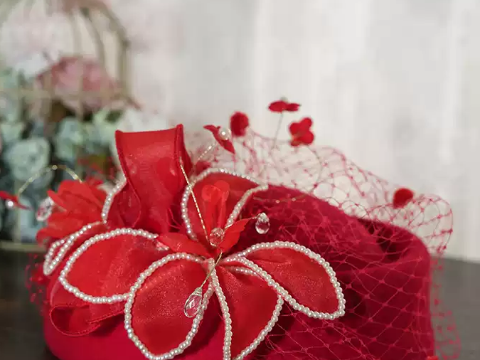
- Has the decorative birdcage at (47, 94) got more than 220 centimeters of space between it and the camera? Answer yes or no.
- no
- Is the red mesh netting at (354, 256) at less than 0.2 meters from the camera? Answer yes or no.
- no
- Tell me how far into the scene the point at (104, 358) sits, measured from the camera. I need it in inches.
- 20.9 inches
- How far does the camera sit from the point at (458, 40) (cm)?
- 121.9 centimeters
